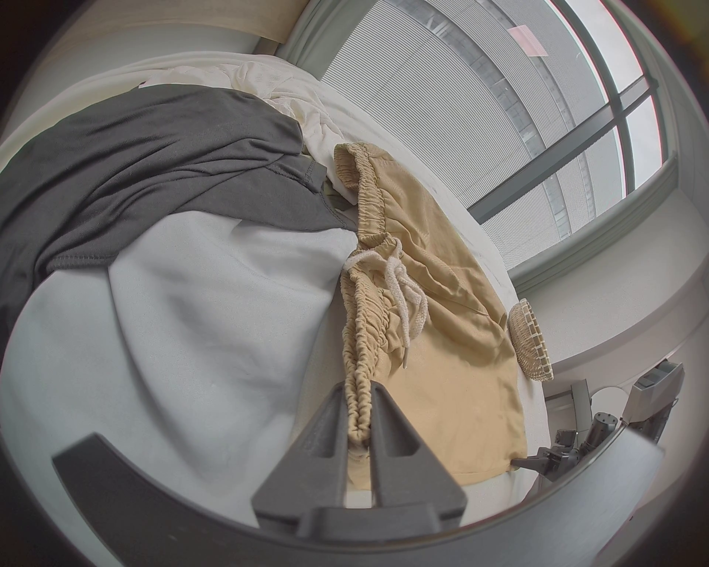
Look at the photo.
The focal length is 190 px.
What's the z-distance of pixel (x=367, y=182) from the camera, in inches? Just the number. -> 7.0
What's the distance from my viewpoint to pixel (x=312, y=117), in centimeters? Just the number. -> 20.6
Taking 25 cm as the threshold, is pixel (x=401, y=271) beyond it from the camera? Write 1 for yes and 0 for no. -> 0
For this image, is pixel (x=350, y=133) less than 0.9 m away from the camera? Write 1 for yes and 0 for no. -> 1
